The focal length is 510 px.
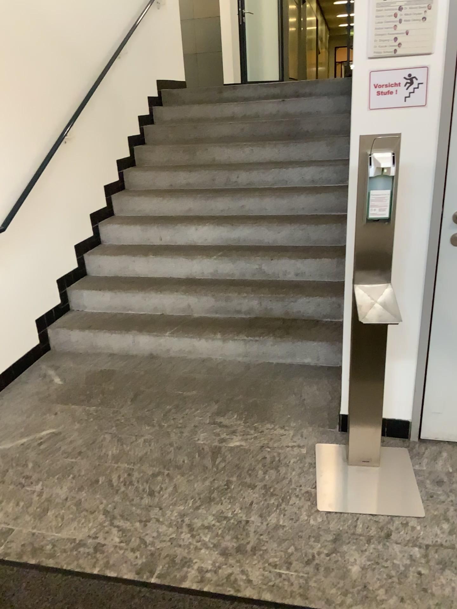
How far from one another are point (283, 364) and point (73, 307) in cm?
150

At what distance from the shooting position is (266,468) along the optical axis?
2.17 meters

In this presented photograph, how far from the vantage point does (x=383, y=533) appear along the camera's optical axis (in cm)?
183

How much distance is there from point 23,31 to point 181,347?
2.10 meters

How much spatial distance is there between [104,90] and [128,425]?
284cm

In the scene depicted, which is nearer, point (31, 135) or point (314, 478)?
point (314, 478)

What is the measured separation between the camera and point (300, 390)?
2738 mm

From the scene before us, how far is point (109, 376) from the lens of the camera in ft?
9.87

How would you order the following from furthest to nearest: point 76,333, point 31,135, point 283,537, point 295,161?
point 295,161
point 76,333
point 31,135
point 283,537

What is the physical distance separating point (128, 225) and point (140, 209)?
0.73 feet

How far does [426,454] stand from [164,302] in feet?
6.13

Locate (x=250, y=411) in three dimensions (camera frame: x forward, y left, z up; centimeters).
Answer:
(258, -11, -58)

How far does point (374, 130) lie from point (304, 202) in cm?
202

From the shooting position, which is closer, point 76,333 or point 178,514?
point 178,514

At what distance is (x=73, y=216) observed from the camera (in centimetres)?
364

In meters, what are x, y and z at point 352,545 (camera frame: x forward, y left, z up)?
(1.79, -0.44, -0.87)

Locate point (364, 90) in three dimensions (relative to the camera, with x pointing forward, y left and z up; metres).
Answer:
(1.84, -0.49, 0.75)

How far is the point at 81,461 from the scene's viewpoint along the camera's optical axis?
7.50ft

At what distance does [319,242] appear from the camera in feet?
11.6

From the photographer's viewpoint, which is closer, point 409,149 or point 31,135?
point 409,149

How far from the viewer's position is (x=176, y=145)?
4.82m

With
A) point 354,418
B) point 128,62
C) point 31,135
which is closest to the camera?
point 354,418

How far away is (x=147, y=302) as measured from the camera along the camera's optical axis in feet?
11.2
